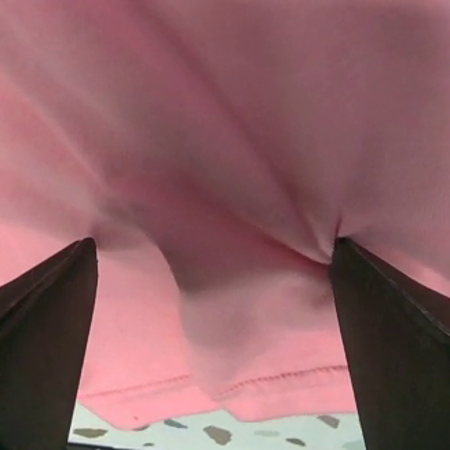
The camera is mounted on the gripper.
The side-to-side move that centers the gripper on the cloth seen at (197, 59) is 3 mm left.
The forward offset of the cloth from the gripper's fingertips along the gripper's pointing direction is 13 mm.
